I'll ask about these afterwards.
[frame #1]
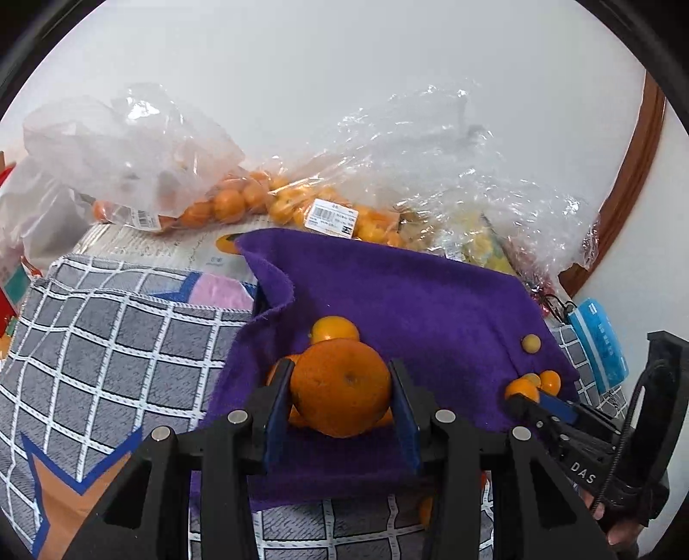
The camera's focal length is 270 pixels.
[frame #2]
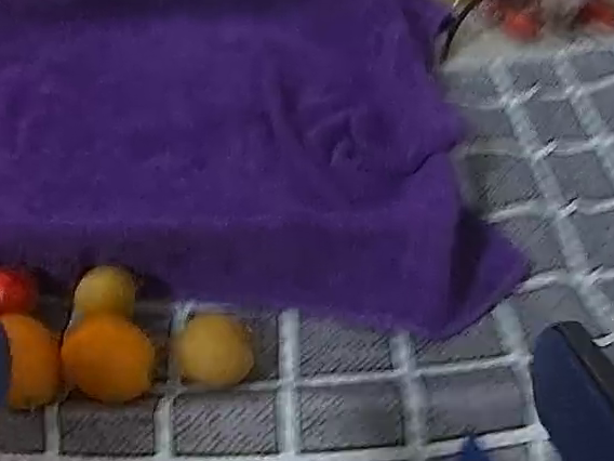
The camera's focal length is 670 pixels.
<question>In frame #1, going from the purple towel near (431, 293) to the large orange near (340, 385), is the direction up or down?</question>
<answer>down</answer>
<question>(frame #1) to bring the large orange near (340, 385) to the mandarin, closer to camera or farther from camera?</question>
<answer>farther</answer>
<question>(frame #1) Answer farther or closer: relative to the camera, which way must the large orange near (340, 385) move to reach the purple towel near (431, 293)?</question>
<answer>farther</answer>
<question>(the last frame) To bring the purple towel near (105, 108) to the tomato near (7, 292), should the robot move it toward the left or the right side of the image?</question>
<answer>left</answer>
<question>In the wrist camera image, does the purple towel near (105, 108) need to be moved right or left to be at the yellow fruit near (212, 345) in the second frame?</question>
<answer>right</answer>
